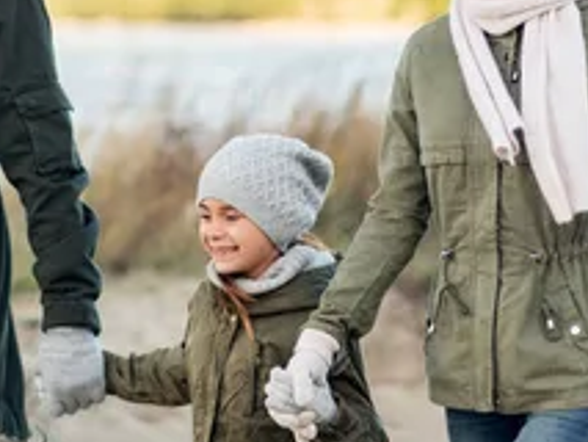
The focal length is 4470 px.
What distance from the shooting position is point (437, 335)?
734 centimetres

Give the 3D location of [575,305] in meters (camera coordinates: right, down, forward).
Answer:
(0.45, 0.13, 7.11)

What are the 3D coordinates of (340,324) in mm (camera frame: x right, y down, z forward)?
(78, 172, 7454)

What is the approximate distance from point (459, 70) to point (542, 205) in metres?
0.34

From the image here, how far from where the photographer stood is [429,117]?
7.41m

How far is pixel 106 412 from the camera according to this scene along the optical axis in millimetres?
16424

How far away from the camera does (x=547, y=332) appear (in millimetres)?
7078

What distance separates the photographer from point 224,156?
26.2 feet

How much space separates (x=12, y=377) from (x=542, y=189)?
1687 mm

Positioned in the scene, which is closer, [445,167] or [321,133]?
[445,167]

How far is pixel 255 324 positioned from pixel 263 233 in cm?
16

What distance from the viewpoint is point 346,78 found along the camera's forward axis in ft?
98.2

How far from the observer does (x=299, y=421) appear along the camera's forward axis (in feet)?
24.0

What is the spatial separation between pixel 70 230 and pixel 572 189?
4.58 feet

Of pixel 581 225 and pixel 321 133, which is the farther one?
pixel 321 133

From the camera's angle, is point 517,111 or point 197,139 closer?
point 517,111

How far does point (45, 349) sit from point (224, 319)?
0.34m

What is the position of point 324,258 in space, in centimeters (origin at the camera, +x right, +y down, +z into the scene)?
(6, 7, 815)

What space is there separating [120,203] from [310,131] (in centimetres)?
145

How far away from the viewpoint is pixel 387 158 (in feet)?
25.0

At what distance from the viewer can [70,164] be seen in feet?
26.9
